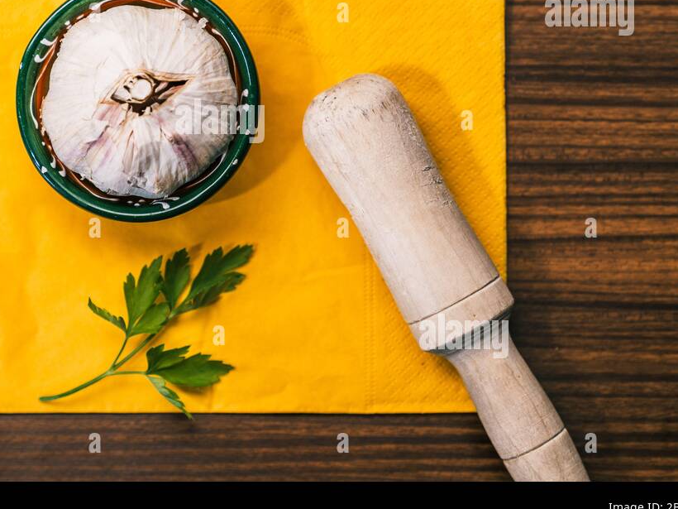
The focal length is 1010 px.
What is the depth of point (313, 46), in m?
0.332
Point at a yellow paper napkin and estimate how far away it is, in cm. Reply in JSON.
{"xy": [278, 194], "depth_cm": 33.3}
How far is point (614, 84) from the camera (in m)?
0.335
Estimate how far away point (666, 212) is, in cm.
33.6
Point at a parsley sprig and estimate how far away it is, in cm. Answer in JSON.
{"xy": [161, 310], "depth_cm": 32.7}
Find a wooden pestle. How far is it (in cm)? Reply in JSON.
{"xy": [435, 265], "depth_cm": 30.4}
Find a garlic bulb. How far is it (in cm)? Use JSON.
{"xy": [138, 100], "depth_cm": 28.9}
